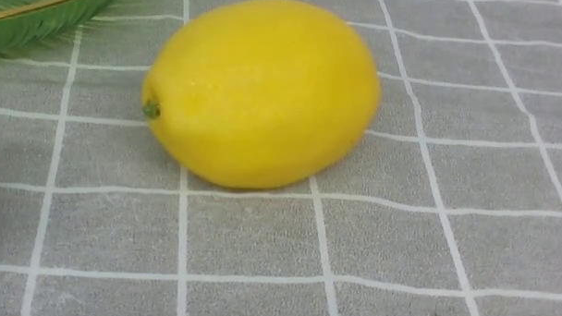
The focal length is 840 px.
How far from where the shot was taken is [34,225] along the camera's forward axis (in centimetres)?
28.4

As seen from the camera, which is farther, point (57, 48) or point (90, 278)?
point (57, 48)

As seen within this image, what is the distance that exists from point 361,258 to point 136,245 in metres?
0.08

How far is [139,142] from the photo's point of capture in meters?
0.33

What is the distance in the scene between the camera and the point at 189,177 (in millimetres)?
315

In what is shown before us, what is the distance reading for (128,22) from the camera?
38.9 centimetres

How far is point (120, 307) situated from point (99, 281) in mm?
13

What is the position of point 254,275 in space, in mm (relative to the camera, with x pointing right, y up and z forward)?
(-9, -40, 283)

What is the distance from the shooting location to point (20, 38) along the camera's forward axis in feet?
1.11

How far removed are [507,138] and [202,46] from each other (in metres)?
0.15

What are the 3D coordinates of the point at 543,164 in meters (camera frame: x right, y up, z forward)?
(0.106, -0.003, 0.353)

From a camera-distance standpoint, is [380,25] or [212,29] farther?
[380,25]

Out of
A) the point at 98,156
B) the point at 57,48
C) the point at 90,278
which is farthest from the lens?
the point at 57,48

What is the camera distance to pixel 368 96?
0.30 m

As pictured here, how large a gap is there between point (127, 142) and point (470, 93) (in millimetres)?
157

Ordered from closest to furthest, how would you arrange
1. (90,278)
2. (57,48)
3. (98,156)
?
(90,278)
(98,156)
(57,48)

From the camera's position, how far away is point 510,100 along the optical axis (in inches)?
15.17

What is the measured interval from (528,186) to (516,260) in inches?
1.70

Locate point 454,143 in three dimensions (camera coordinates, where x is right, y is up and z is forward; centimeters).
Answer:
(7.1, 0.6, 35.5)

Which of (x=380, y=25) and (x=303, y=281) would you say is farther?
(x=380, y=25)

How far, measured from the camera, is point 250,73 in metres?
0.27

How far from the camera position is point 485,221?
0.32 meters

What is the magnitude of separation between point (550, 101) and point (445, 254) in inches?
4.69
